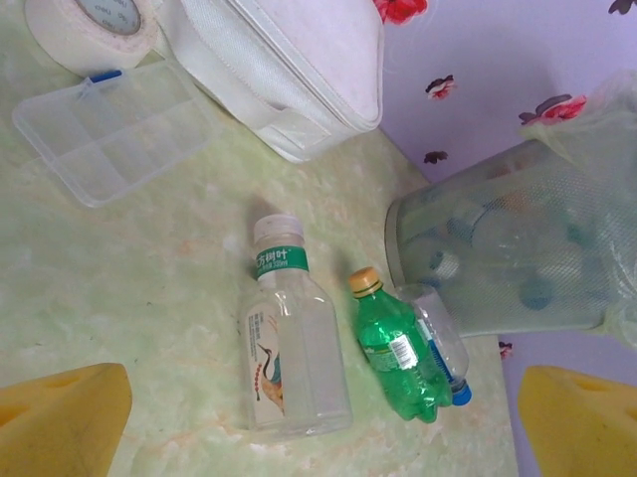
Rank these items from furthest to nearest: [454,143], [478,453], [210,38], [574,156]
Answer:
1. [454,143]
2. [478,453]
3. [574,156]
4. [210,38]

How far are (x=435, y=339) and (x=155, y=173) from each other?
331mm

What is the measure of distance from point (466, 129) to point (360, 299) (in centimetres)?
40.3

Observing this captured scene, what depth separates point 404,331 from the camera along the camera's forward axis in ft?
1.207

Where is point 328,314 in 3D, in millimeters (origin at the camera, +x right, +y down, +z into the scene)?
(8, 56, 289)

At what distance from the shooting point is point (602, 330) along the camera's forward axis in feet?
1.304

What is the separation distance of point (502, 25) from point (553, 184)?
24.3cm

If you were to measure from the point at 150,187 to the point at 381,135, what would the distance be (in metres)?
0.410

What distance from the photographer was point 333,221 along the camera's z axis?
429mm

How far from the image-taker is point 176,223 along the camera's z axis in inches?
10.85

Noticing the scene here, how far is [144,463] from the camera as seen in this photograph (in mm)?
215

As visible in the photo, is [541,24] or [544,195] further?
[541,24]

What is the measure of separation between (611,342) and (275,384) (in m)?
0.701

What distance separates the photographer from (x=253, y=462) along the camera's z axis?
0.875ft

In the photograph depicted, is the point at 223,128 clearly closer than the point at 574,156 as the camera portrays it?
Yes

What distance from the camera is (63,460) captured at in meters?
0.070

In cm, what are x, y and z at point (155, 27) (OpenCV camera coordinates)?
(-11.0, -14.3, 26.3)

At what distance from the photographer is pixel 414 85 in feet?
1.871

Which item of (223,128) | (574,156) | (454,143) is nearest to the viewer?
(223,128)

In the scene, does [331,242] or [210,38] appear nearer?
[210,38]

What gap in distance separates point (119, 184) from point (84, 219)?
1.13 inches

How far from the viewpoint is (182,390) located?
24.3cm

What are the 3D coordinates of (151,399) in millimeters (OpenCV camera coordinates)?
(-98, 95, 228)
